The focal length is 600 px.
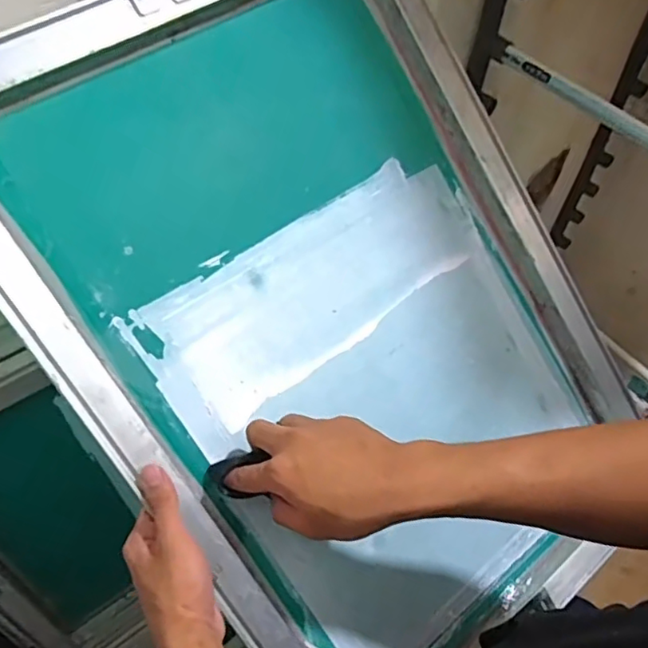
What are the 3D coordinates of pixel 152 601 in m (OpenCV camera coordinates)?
(-0.122, 0.200, 0.409)

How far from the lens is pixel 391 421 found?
1.817ft

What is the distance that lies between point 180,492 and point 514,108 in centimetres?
115.0

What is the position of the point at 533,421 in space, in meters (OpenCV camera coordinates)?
(0.219, 0.106, 0.622)

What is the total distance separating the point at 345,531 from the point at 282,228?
27.3 centimetres

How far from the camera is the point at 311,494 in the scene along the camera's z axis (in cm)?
39.8

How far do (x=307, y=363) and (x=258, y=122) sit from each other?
0.216m

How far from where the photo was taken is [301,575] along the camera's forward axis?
0.507 m

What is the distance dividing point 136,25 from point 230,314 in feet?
0.755

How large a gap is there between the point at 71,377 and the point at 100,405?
0.029 metres

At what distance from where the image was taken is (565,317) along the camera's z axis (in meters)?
0.637

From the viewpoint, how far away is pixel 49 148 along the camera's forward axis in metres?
0.475

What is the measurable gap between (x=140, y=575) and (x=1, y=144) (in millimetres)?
333

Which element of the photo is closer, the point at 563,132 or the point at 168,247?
the point at 168,247

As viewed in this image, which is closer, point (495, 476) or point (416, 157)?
point (495, 476)

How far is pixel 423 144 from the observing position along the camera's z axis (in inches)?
25.08

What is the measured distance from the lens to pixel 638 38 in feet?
4.008

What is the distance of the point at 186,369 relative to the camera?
495 millimetres

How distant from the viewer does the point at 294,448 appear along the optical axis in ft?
1.370

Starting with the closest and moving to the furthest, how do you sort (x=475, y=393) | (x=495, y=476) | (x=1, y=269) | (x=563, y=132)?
(x=495, y=476) → (x=1, y=269) → (x=475, y=393) → (x=563, y=132)

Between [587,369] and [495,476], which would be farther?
[587,369]

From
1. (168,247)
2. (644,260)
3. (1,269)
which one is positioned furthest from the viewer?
(644,260)

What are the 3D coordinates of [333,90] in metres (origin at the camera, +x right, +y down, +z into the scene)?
(0.009, -0.212, 0.600)
